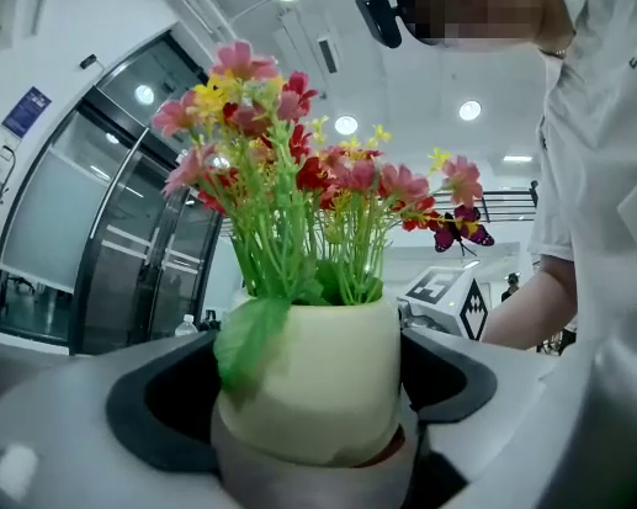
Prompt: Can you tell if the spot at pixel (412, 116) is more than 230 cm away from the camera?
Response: Yes.

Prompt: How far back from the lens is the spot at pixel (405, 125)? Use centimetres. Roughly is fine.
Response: 383 cm.

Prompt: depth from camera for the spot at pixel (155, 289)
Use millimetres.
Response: 1887 mm.

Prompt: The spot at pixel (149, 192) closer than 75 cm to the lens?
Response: No.

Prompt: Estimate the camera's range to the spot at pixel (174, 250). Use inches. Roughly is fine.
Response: 84 in.

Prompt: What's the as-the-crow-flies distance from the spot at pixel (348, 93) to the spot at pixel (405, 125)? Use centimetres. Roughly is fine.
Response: 166 cm.

